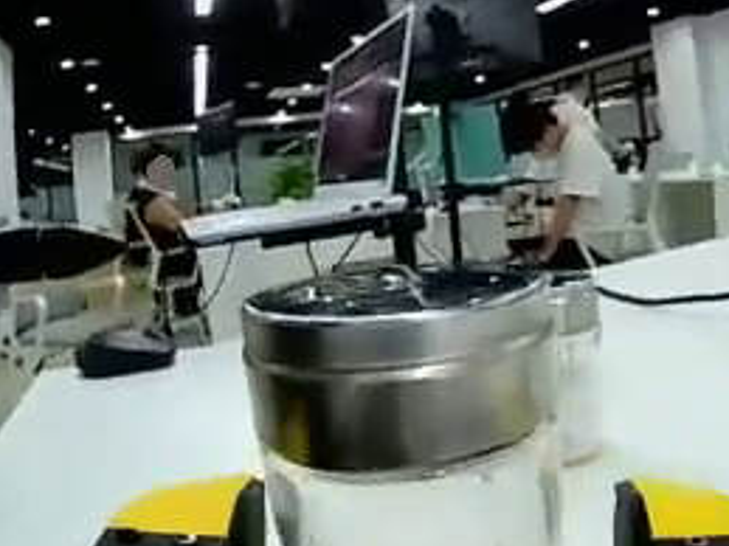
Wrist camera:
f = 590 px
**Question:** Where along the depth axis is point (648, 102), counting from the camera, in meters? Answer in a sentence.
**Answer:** Seen from the camera, point (648, 102) lies at a depth of 5.110m.

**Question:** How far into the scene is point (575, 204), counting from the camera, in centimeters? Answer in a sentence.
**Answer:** Point (575, 204) sits 228.9cm from the camera.

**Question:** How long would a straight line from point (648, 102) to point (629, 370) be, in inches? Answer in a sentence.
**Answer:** The real-world distance between point (648, 102) and point (629, 370) is approximately 222.6in.

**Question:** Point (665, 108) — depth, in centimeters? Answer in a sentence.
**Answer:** Measured from the camera, point (665, 108) is 502.1cm away.

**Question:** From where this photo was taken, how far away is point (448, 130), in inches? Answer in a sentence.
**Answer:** Point (448, 130) lies at roughly 73.9in from the camera.

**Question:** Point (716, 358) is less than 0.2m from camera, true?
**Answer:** No.

